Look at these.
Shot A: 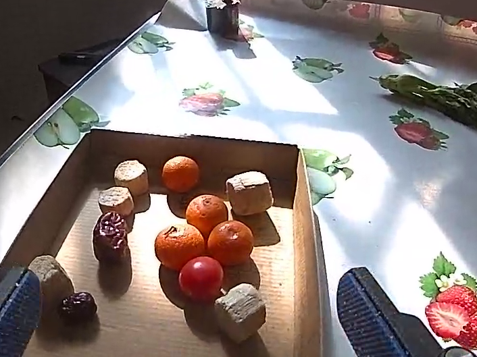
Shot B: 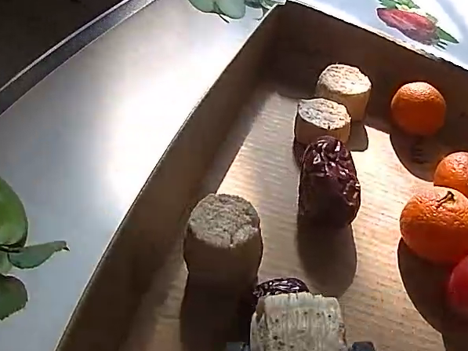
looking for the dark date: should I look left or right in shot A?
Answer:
left
